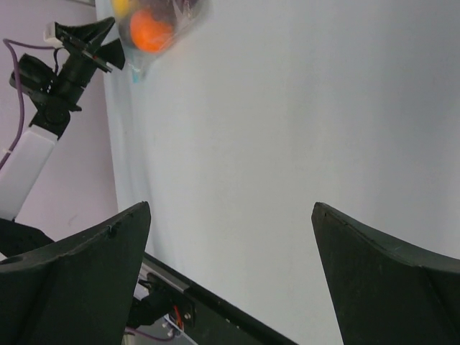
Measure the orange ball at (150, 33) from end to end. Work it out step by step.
True size ≈ 8.3 cm
Opposite edges: (131, 20), (168, 46)
Size in the image = √((168 - 131)² + (46 - 20)²) = 45 px
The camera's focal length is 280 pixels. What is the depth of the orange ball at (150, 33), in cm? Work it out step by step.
Distance from the camera = focal length × true size / size in the image = 280 × 8.3 / 45 = 51.6 cm
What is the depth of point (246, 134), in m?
0.454
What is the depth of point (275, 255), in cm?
45.5
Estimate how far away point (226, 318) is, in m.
0.566
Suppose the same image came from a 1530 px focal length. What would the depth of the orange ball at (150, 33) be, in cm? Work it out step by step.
Distance from the camera = focal length × true size / size in the image = 1530 × 8.3 / 45 = 282.2 cm
